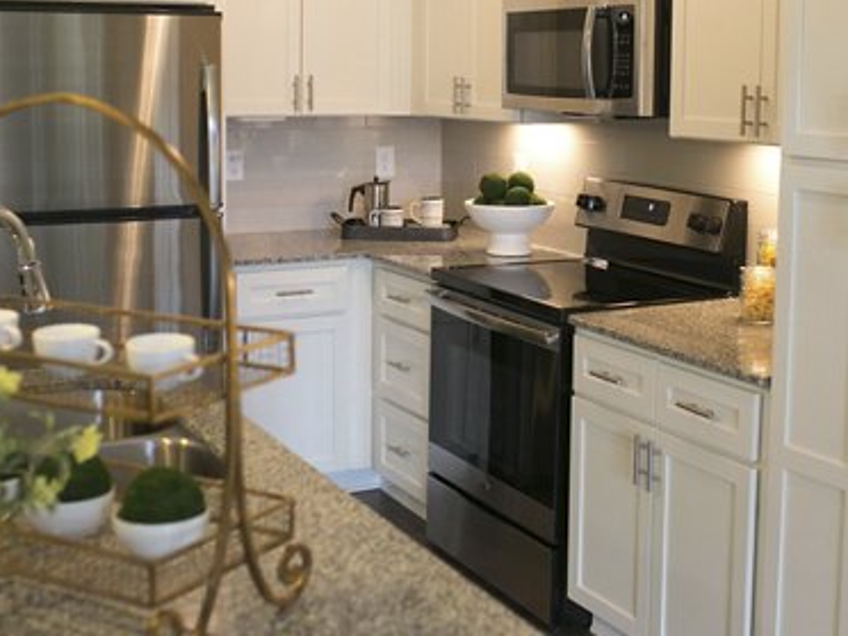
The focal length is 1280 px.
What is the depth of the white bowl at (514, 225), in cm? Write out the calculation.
Endpoints: (465, 209), (552, 212)
Physical span ≈ 28.7 cm
Span in the image = √((552 - 465)² + (212 - 209)²) = 87 px
Distance = focal length · physical span / span in the image = 1280 · 28.7 / 87 = 422.3 cm
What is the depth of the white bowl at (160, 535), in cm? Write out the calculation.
Endpoints: (112, 530), (209, 525)
Physical span ≈ 10.4 cm
Span in the image = √((209 - 112)² + (530 - 525)²) = 97 px
Distance = focal length · physical span / span in the image = 1280 · 10.4 / 97 = 137.2 cm
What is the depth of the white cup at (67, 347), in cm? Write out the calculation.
Endpoints: (31, 346), (111, 346)
Physical span ≈ 8.8 cm
Span in the image = 111 - 31 = 80 px
Distance = focal length · physical span / span in the image = 1280 · 8.8 / 80 = 140.8 cm
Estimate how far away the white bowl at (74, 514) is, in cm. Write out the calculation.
Endpoints: (24, 517), (113, 499)
Physical span ≈ 10.9 cm
Span in the image = √((113 - 24)² + (517 - 499)²) = 91 px
Distance = focal length · physical span / span in the image = 1280 · 10.9 / 91 = 153.3 cm
